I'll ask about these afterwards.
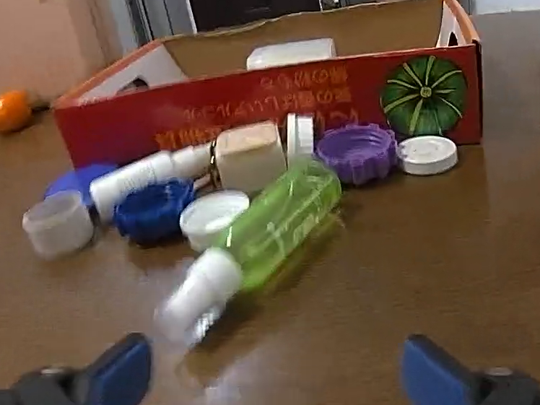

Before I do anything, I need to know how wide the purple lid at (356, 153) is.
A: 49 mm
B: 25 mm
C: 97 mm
A
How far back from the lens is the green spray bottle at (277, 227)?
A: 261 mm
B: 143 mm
A
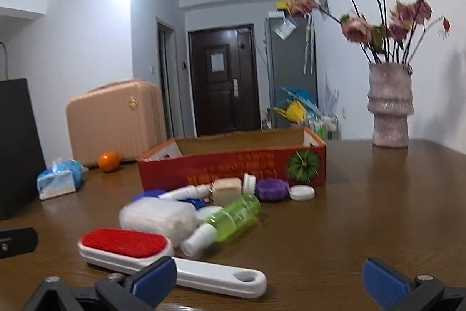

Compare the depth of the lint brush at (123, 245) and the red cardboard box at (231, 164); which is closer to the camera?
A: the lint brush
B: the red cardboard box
A
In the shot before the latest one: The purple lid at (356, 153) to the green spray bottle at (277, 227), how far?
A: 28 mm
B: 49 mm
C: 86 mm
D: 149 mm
C
